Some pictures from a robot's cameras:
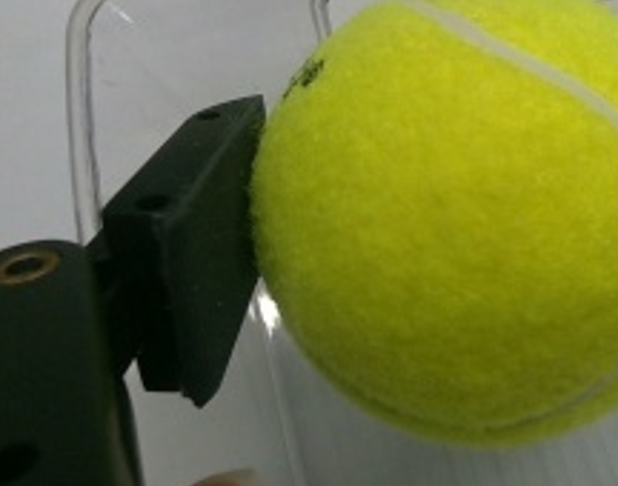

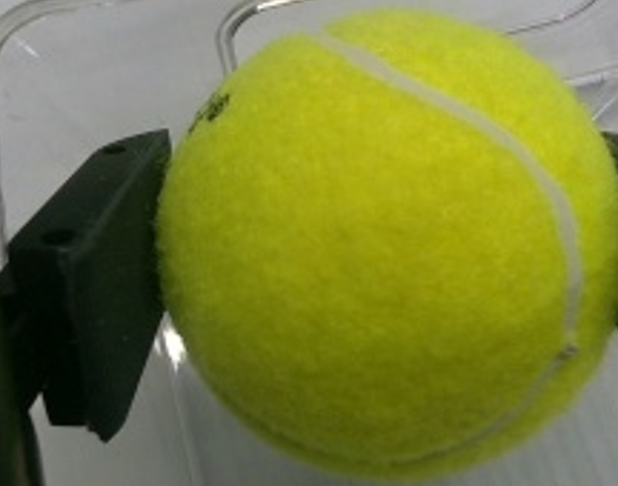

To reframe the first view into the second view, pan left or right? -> Right.
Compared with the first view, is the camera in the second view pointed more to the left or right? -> Right.
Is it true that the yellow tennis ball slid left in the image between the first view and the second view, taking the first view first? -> Yes.
